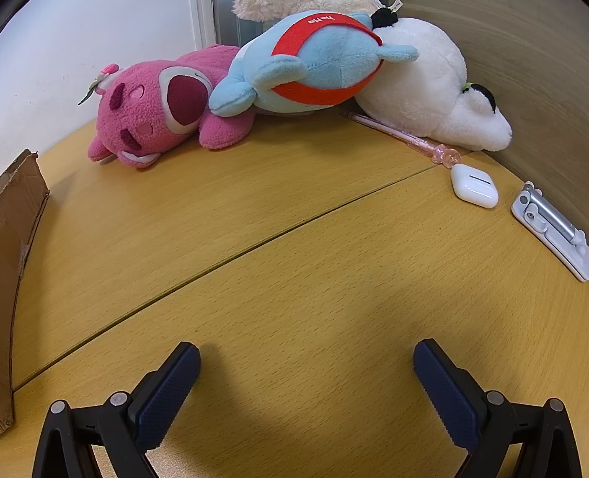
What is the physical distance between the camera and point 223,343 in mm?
116

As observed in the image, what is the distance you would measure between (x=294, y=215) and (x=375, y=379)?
0.371 ft

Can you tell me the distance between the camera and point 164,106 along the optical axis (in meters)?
0.198

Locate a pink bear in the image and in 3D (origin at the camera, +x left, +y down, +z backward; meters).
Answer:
(154, 111), at (0.132, -0.124, -0.198)

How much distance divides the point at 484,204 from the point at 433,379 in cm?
16.0

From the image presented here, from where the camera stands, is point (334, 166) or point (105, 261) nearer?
point (105, 261)

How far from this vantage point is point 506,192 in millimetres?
192

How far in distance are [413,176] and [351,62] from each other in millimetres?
109

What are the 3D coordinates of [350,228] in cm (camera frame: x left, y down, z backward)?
(-3.6, -0.7, -16.2)

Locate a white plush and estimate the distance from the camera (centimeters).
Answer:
[426, 86], 18.5 centimeters

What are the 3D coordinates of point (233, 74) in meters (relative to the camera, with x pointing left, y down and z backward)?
(0.061, -0.164, -0.212)

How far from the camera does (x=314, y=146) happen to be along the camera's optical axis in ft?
0.783

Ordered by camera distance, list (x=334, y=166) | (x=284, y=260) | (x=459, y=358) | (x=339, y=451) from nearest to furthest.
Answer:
1. (x=339, y=451)
2. (x=459, y=358)
3. (x=284, y=260)
4. (x=334, y=166)

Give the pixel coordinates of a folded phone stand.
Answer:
(552, 229)

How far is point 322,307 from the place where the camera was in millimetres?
127

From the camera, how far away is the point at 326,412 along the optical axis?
0.091 meters

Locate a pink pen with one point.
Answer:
(402,136)

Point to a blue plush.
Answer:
(317, 60)

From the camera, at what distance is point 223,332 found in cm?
12.0

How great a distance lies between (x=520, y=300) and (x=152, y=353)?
226 mm

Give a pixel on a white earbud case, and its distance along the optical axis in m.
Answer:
(474,185), 0.169 m

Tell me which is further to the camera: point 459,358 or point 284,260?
point 284,260

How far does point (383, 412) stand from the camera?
88 mm
